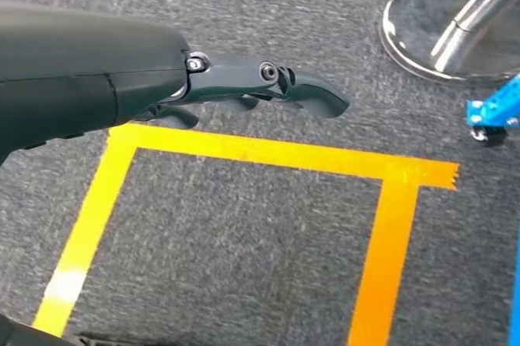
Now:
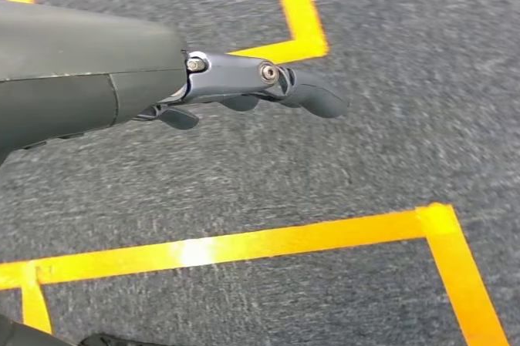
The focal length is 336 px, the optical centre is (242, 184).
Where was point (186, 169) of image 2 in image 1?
[213, 176]
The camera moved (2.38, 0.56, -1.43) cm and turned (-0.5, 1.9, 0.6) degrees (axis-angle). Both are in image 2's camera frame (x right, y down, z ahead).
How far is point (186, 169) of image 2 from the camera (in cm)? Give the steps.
Same point in image 1: (213, 176)
Lens distortion: small
With the camera's turn undone = (213, 176) rotated by (0.5, -1.9, -0.6) degrees = (202, 173)
Disparity in x = 202 − 186 = 16 px
Pixels from centre = 202 − 242 = -40 px
Depth = (focal length × move right − pixels from centre × move ahead) ÷ disparity = (336 × 2.38 − (-40) × (-1.43)) ÷ 16 = (799.68 − 57.2) ÷ 16 = 742.48 ÷ 16 = 46.4 cm
